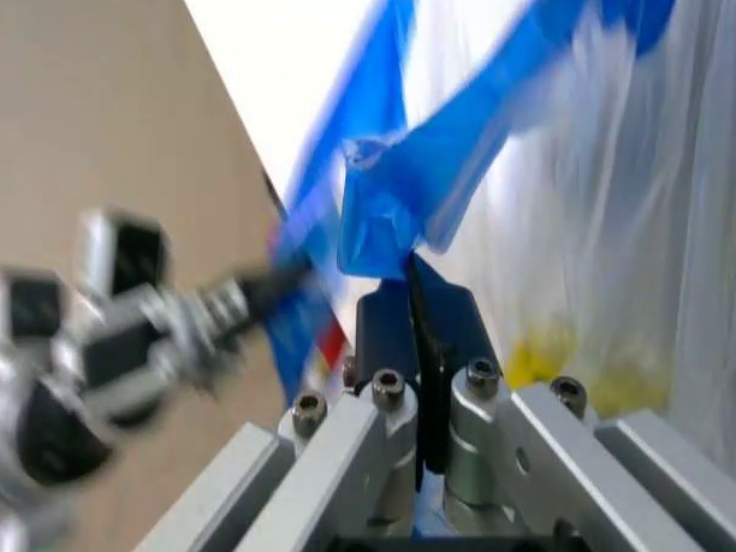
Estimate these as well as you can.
**Question:** Along the viewing direction, how far away is the spot at pixel <397, 300> in feet? Number only.
**Answer:** 0.4

**Question:** Need depth of the spot at pixel <106, 101> from the camera. Give it in feet. Number only.
**Answer:** 5.5

**Question:** Which of the spot at pixel <250, 312> or the spot at pixel <19, 176> is the shorter distance from the camera?
**Answer:** spot at pixel <250, 312>

